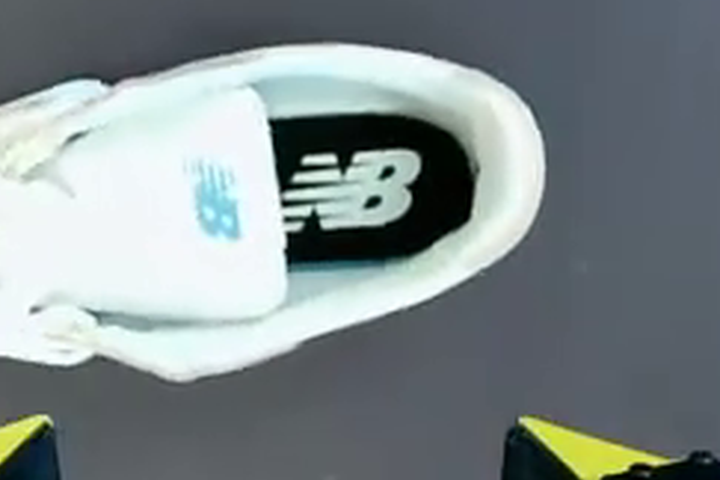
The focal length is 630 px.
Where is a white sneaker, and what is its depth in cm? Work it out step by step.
Location: (182, 223)
Opposite edges: (164, 75), (213, 370)
Size in pixels = √((213 − 164)² + (370 − 75)²) = 299 px
Real size ≈ 8.7 cm
Depth = focal length × real size ÷ size in pixels = 630 × 8.7 ÷ 299 = 18.3 cm
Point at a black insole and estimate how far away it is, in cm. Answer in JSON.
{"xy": [380, 185], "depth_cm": 23.0}
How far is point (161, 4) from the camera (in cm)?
27.2
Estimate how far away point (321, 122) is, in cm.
22.6
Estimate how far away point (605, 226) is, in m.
0.277
